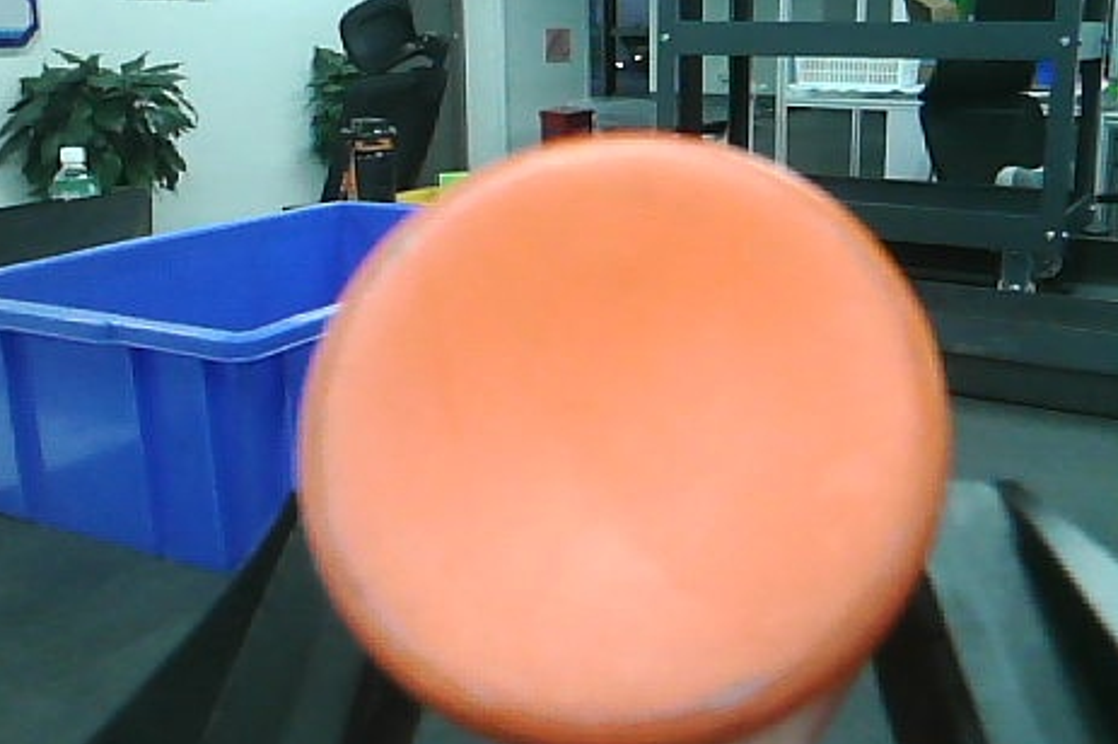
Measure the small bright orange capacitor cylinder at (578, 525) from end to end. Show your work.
Physical size ≈ 4.5 cm
Edges: (463, 722), (787, 173)
Size in the image = √((787 − 463)² + (722 − 173)²) = 637 px
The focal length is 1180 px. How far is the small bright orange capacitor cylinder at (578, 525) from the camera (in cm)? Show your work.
Distance from the camera = focal length × physical size / size in the image = 1180 × 4.5 / 637 = 8.3 cm
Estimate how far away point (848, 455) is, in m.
0.080
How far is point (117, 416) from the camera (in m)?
0.848
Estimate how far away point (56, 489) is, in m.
0.905
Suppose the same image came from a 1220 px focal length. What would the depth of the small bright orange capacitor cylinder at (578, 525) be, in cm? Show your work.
Distance from the camera = focal length × physical size / size in the image = 1220 × 4.5 / 637 = 8.6 cm
